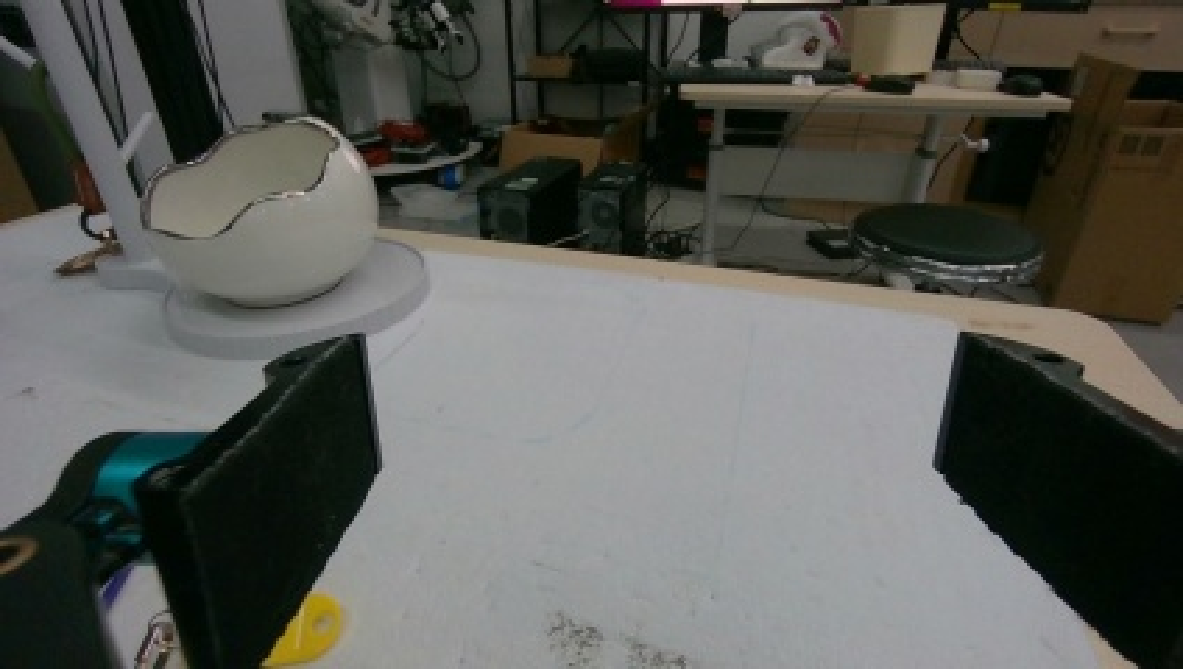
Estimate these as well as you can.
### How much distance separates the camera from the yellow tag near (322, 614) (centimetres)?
20.4 cm.

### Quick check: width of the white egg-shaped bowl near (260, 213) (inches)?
Just about 5.0 in.

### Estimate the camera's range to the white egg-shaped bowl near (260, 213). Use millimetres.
The camera is 328 mm from the white egg-shaped bowl near (260, 213).

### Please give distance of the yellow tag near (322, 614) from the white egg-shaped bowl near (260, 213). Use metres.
The distance is about 0.221 m.

